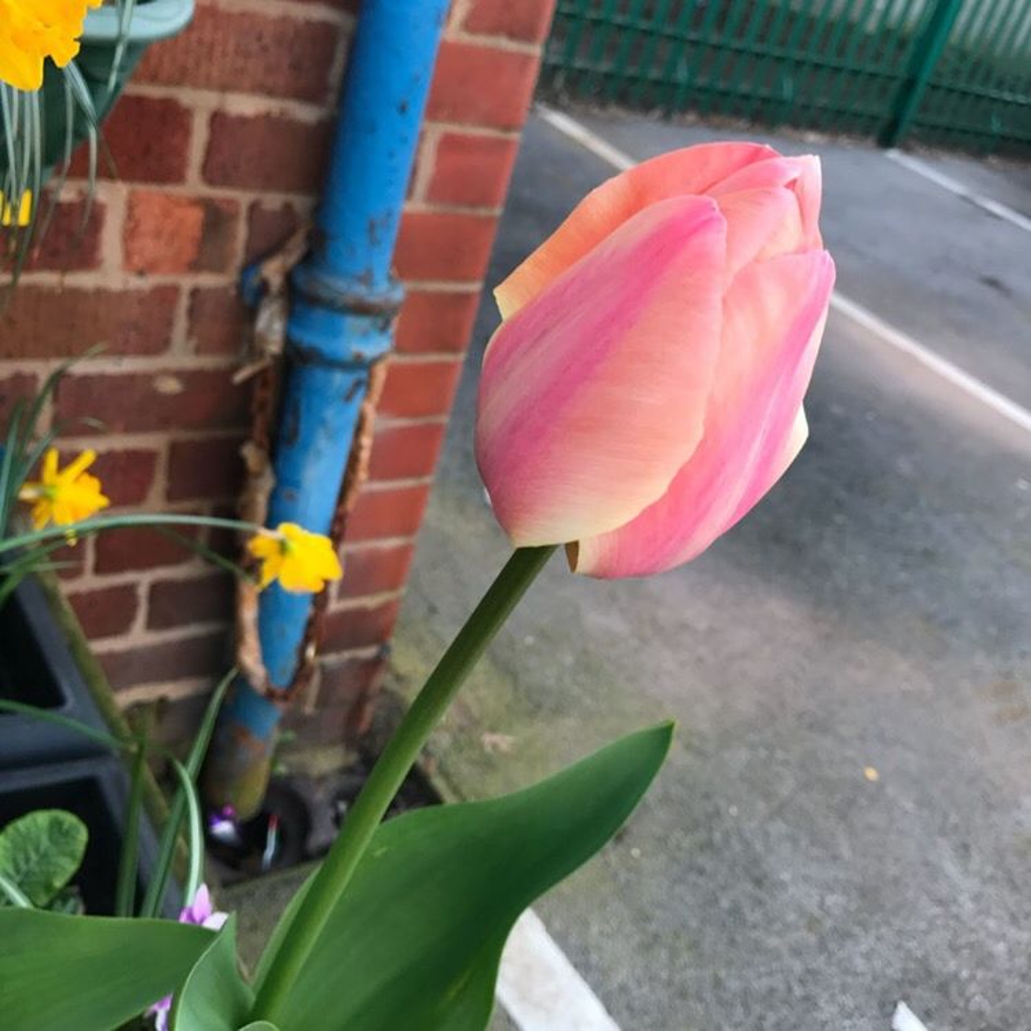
How far from the camera would you say the yellow daffodil at (295, 558) is? [millimeters] 959 millimetres
Tell me the distance between the camera and the spot at (303, 369). [millimeters] 1087 millimetres
Estimate how far from the lens the spot at (103, 636) is. [millimeters] 1199 millimetres
Does the spot at (324, 331) appear closer to the camera than the spot at (313, 811) in this picture? yes
I need the actual distance from the spot at (303, 369) to the yellow daffodil at (295, 558), not the on-screen one. [millimeters] 167 millimetres
